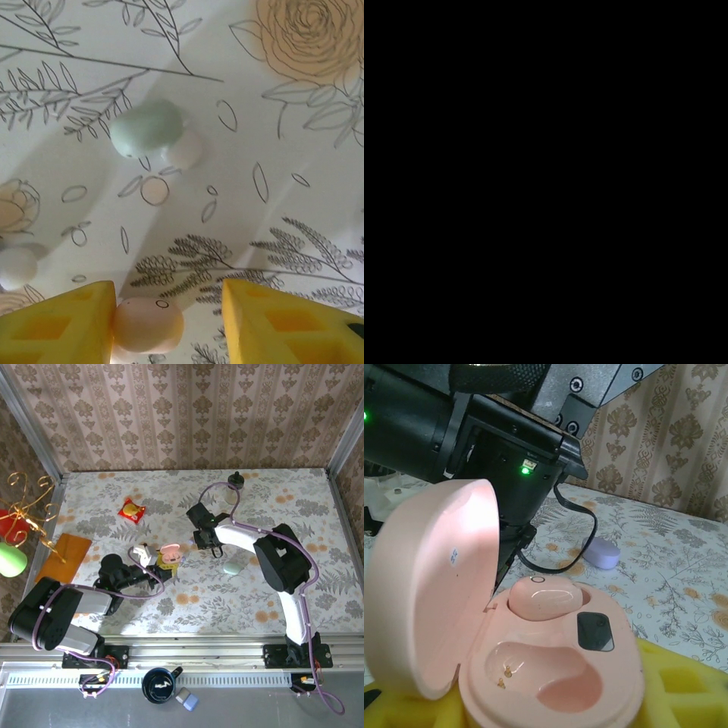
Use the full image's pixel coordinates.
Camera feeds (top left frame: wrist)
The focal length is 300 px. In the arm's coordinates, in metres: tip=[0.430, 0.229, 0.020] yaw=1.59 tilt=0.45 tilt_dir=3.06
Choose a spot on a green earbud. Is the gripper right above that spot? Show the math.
Green earbud: at (146, 129)
Spot straight below the gripper: (169, 293)
Gap right in the image: about -0.007 m
Gap up in the image: about 0.052 m
Image right, in the arm's axes = (cos(yaw), sin(yaw)) = (cos(1.59), sin(1.59)) = (-0.019, 1.000)
Image up, in the arm's axes = (-sin(yaw), cos(yaw)) = (-1.000, -0.019)
Move = gap right * image right + gap up * image up = -0.007 * (-0.019, 1.000) + 0.052 * (-1.000, -0.019) = (-0.052, -0.008) m
New position = tip + move = (0.430, 0.229) + (-0.052, -0.008) = (0.378, 0.221) m
Length of the move = sqrt((-0.052)^2 + (-0.008)^2) = 0.053 m
Lined up (within 0.02 m)? 0.053 >= 0.02, so no
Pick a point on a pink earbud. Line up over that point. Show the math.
Pink earbud: at (147, 325)
Spot straight below the gripper: (169, 293)
Gap right in the image: about -0.007 m
Gap up in the image: about -0.006 m
Image right, in the arm's axes = (cos(yaw), sin(yaw)) = (cos(1.59), sin(1.59)) = (-0.019, 1.000)
Image up, in the arm's axes = (-sin(yaw), cos(yaw)) = (-1.000, -0.019)
Move = gap right * image right + gap up * image up = -0.007 * (-0.019, 1.000) + (-0.006) * (-1.000, -0.019) = (0.006, -0.007) m
New position = tip + move = (0.430, 0.229) + (0.006, -0.007) = (0.436, 0.222) m
Length of the move = sqrt(0.006^2 + (-0.007)^2) = 0.009 m
Lined up before moving (within 0.02 m)? 0.009 < 0.02, so yes
